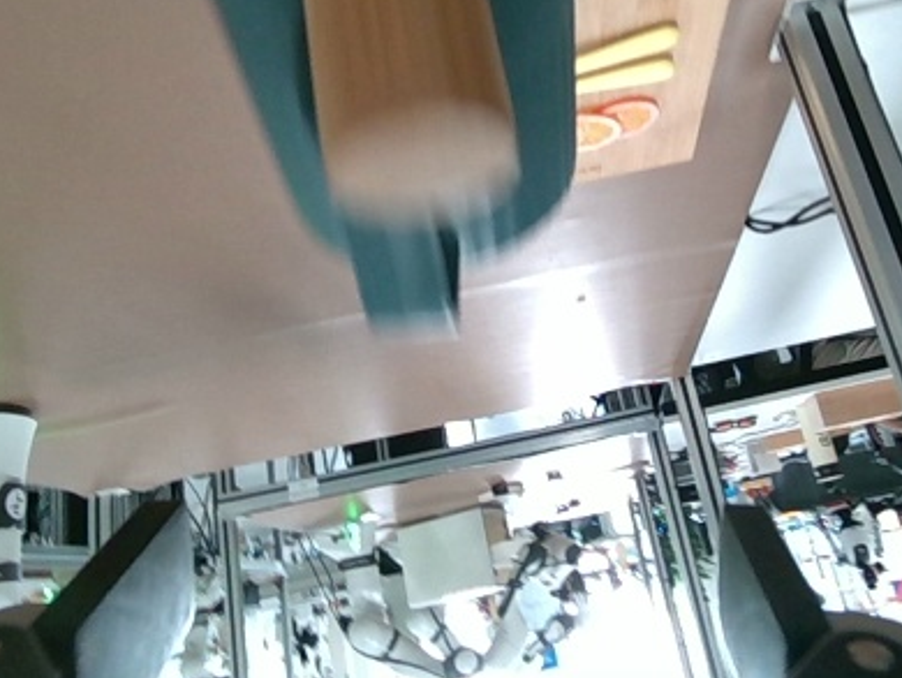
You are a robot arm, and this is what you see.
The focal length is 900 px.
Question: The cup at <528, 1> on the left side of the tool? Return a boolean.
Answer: false

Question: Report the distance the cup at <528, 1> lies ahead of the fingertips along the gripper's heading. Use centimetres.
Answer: 1.2cm

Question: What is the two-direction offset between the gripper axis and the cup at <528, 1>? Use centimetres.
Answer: right 1.3cm, up 10.2cm

